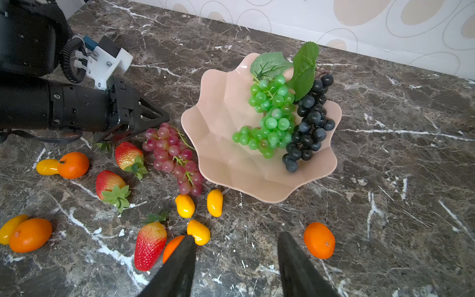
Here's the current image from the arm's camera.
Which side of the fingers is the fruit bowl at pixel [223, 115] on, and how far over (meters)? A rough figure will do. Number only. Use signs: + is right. -0.02
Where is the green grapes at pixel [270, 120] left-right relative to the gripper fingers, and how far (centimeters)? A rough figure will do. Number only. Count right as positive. 5
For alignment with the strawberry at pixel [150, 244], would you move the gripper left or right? left
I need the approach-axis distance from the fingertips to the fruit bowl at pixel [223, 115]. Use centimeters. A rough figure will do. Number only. 25
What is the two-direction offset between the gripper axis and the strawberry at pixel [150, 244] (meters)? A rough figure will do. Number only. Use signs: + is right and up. (-0.12, -0.13)
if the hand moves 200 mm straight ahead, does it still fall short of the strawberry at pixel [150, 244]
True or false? False
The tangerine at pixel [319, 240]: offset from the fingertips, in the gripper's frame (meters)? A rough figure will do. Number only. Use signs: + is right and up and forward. (0.12, -0.13, 0.09)
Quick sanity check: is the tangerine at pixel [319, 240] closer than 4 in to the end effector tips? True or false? False
